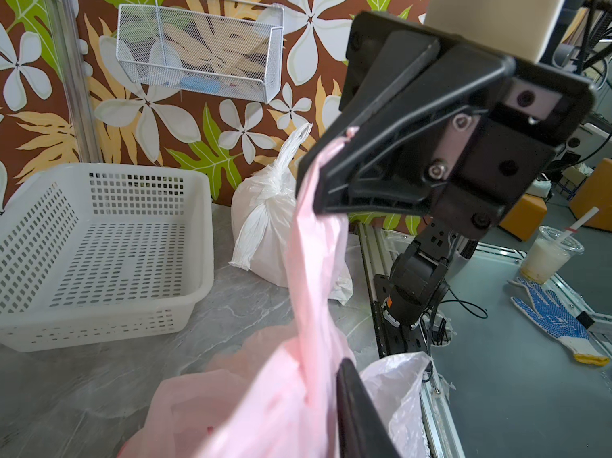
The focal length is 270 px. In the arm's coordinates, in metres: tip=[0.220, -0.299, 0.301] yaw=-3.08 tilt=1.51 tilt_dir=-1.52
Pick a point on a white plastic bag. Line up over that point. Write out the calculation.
White plastic bag: pixel (267, 234)
Spot straight below the gripper: (313, 375)
Gap right in the picture: about -0.045 m
Gap up in the picture: about 0.341 m
Picture right, in the arm's axes = (cos(yaw), sin(yaw)) = (cos(-3.08), sin(-3.08)) = (-0.998, -0.062)
Picture up, in the arm's axes = (-sin(yaw), cos(yaw)) = (0.062, -0.998)
Move = gap right * picture right + gap up * picture up = -0.045 * (-0.998, -0.062) + 0.341 * (0.062, -0.998) = (0.066, -0.338) m
Target = tip + move = (0.220, -0.299) + (0.066, -0.338) = (0.286, -0.637) m
Length of the move = sqrt(0.066^2 + (-0.338)^2) = 0.344 m
Lined up already (within 0.02 m)? 0.344 >= 0.02, so no
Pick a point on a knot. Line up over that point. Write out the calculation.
Knot: pixel (278, 179)
Spot straight below the gripper: (313, 375)
Gap right in the picture: about -0.044 m
Gap up in the picture: about 0.430 m
Picture right, in the arm's axes = (cos(yaw), sin(yaw)) = (cos(-3.08), sin(-3.08)) = (-0.998, -0.062)
Picture up, in the arm's axes = (-sin(yaw), cos(yaw)) = (0.062, -0.998)
Move = gap right * picture right + gap up * picture up = -0.044 * (-0.998, -0.062) + 0.430 * (0.062, -0.998) = (0.071, -0.426) m
Target = tip + move = (0.220, -0.299) + (0.071, -0.426) = (0.291, -0.725) m
Length of the move = sqrt(0.071^2 + (-0.426)^2) = 0.432 m
Lined up already (within 0.02 m)? 0.432 >= 0.02, so no
